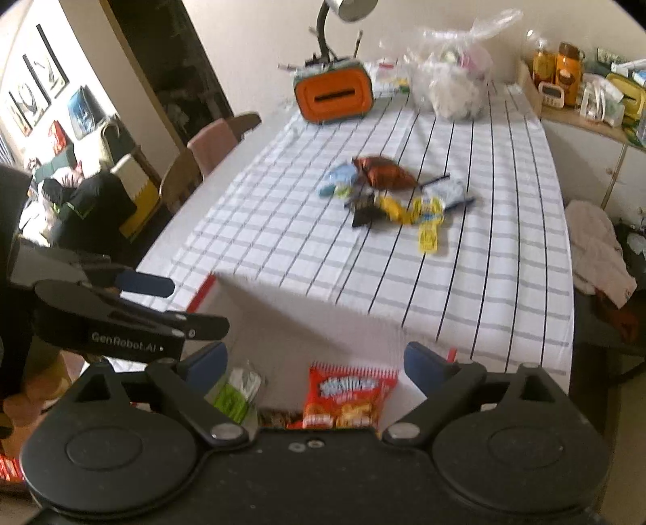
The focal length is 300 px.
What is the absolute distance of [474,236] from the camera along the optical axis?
1.331 ft

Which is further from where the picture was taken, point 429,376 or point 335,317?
point 335,317

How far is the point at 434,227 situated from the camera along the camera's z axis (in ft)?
1.389

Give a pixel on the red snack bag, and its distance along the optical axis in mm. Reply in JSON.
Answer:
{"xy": [349, 396], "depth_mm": 281}

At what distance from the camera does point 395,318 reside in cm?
36.9

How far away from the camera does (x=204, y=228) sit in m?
0.589

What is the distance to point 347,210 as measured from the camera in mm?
505

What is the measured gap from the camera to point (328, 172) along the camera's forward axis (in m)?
0.588

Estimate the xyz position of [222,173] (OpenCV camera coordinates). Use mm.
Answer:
(-244, -258, 708)

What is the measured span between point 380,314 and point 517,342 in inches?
7.20

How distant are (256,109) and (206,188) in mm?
790

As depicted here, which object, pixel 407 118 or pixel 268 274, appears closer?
pixel 268 274

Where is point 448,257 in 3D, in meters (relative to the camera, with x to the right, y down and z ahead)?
(0.185, -0.025, 0.398)

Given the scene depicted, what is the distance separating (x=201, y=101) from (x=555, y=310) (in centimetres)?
370.5

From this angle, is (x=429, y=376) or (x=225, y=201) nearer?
(x=429, y=376)

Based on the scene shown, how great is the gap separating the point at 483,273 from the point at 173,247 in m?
0.575

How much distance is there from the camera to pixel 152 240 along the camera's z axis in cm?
185.5

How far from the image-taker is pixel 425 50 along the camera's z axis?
1.736ft
